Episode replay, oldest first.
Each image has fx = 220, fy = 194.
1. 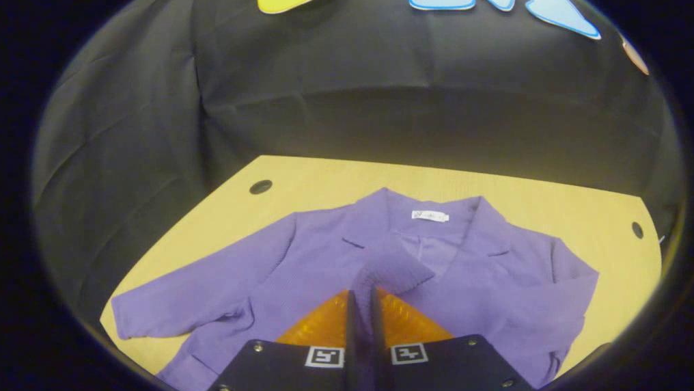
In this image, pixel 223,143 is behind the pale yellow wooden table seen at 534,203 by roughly 0.405 meters.
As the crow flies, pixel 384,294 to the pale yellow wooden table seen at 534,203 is 0.328 meters.
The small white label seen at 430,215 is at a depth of 0.289 meters.
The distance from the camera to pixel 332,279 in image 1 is 0.229 meters.
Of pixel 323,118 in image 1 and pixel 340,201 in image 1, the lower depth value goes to pixel 340,201 in image 1.
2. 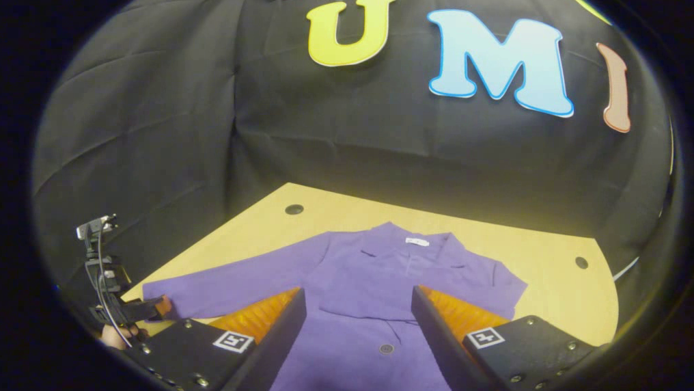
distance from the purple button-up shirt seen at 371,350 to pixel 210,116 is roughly 1.075 meters
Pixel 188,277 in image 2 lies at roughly 0.332 meters from the camera.
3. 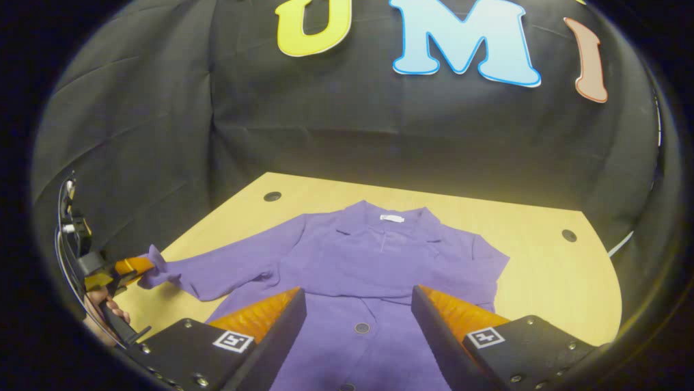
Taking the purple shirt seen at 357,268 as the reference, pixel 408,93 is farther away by 0.105 meters.
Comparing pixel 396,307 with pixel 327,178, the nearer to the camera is pixel 396,307.
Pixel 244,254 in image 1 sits 0.282 meters from the camera.
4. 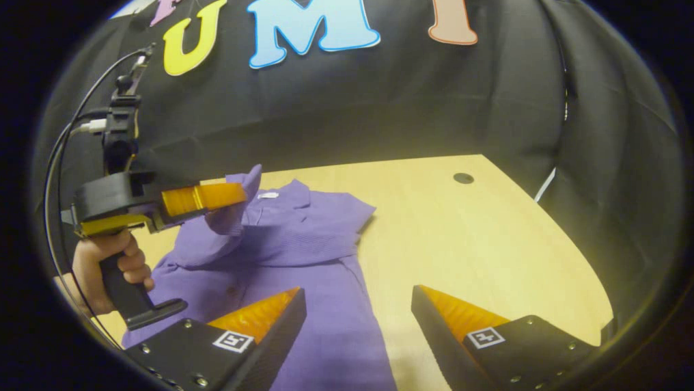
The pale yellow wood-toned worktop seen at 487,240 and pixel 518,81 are 0.524 meters apart.
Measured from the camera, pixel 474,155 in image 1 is 0.351 meters away.
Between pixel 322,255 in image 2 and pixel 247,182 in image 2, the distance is 0.658 meters.
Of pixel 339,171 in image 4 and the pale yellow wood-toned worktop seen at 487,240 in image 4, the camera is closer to the pale yellow wood-toned worktop seen at 487,240 in image 4.
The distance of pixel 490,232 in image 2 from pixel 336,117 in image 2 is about 0.554 meters.
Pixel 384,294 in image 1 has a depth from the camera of 0.130 meters.
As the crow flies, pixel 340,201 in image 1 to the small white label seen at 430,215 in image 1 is 0.151 meters.
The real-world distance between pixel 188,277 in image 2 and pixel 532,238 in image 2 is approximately 0.826 meters.
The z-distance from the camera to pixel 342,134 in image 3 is 0.587 meters.
